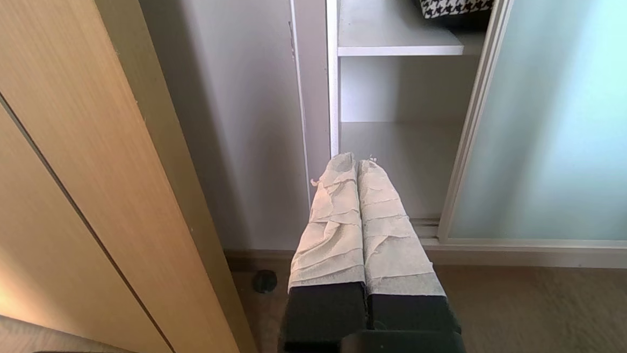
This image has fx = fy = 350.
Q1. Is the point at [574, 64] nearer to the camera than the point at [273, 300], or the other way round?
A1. The point at [574, 64].

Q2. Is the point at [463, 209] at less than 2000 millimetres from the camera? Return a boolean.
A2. True

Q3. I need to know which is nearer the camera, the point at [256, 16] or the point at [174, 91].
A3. The point at [256, 16].

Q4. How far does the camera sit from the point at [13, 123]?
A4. 357 millimetres.

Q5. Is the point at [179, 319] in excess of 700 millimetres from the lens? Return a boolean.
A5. False

